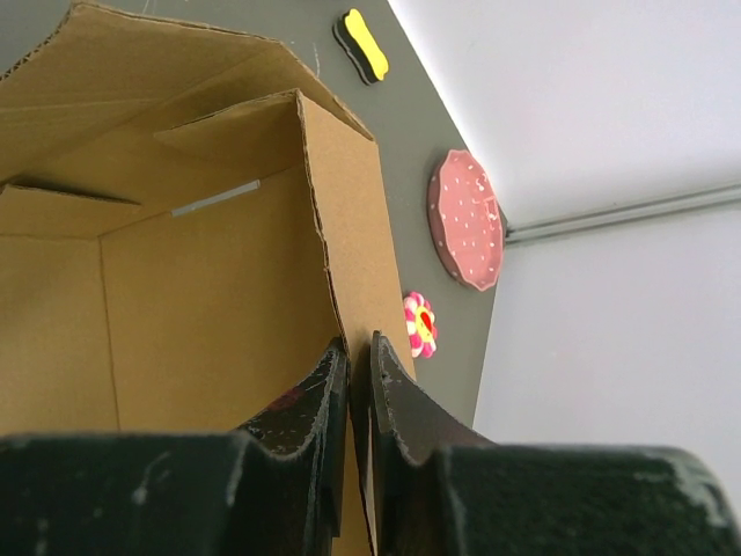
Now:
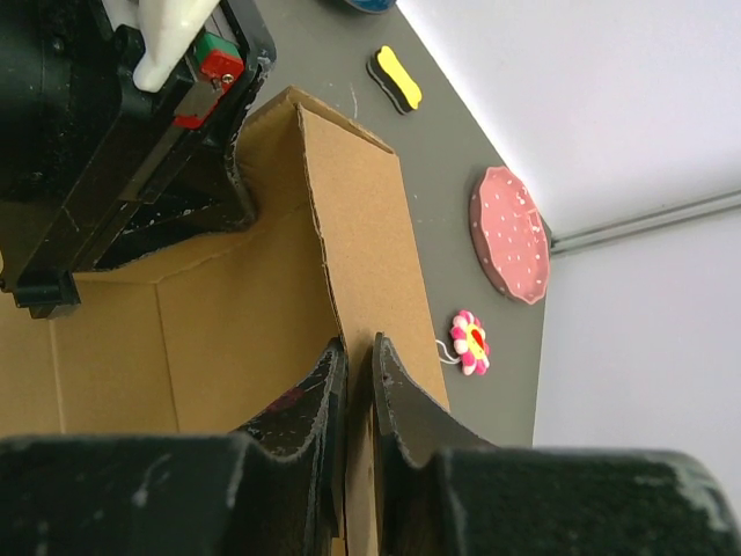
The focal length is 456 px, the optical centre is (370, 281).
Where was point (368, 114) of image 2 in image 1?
[331, 79]
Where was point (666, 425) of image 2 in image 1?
[599, 415]
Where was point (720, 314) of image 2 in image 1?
[657, 312]
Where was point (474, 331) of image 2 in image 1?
[423, 314]
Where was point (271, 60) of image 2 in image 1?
moved
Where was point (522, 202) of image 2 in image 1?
[481, 188]
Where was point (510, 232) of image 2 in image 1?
[467, 217]
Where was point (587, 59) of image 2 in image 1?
[556, 49]
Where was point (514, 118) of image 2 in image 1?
[480, 103]
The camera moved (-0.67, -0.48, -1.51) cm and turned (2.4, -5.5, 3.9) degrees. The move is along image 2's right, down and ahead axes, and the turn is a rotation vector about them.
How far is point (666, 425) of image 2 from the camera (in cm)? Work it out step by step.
Match in image 1: (599, 415)
Lens distortion: small
Without the rotation = (599, 415) rotated by (-2.4, 5.5, -3.9) degrees = (670, 426)
Shift in x = 670 - 666 = 4 px, too small to triangulate
Depth ~ 54.0 cm
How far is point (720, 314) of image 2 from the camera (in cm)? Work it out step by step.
Match in image 1: (657, 312)
Lens distortion: small
Without the rotation = (657, 312) rotated by (-2.4, 5.5, -3.9) degrees = (726, 311)
Shift in x = 726 - 720 = 6 px, too small to triangulate
Depth ~ 58.1 cm
